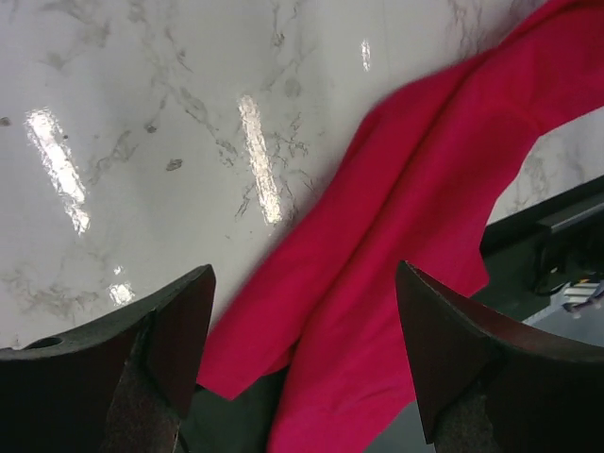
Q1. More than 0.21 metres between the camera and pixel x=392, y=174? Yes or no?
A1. Yes

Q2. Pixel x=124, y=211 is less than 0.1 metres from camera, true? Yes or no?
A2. No

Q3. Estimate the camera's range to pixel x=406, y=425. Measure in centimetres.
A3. 42.1 centimetres

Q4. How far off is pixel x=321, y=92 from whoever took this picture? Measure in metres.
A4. 0.256 metres

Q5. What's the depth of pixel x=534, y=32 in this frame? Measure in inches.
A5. 10.6 inches

